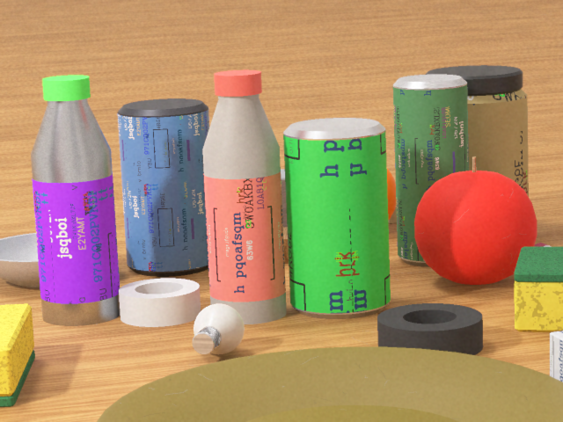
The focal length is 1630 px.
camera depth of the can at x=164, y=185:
45.8 inches
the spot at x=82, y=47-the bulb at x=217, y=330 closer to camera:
the bulb at x=217, y=330
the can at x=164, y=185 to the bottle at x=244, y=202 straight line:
5.8 inches
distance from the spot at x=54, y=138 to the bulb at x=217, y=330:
7.0 inches
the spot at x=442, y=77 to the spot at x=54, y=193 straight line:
11.9 inches
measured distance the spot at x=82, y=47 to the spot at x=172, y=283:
73.3 inches
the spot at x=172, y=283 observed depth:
42.7 inches
